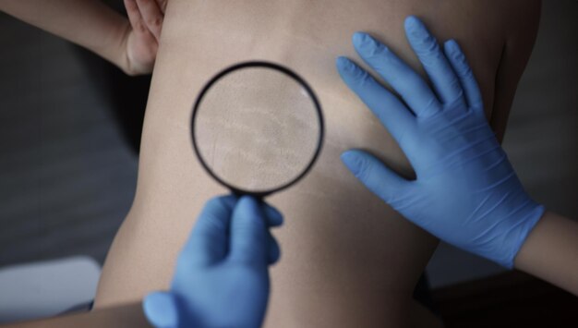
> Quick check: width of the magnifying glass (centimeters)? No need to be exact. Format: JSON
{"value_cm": 9}
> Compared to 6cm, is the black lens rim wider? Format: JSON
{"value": true}
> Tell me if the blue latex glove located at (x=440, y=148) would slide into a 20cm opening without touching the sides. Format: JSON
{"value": true}
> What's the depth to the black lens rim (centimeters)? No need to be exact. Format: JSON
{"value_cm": 60}
